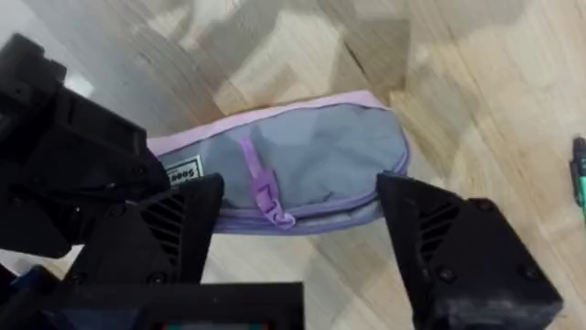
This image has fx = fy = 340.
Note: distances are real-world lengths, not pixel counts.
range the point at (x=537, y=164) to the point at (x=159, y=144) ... 31.5 cm
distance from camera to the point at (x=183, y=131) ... 28.2 cm
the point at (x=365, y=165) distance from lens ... 22.8 cm
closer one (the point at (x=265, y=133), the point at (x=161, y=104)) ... the point at (x=265, y=133)
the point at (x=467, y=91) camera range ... 26.2 cm
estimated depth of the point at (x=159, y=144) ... 27.4 cm
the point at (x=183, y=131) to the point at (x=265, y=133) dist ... 8.0 cm
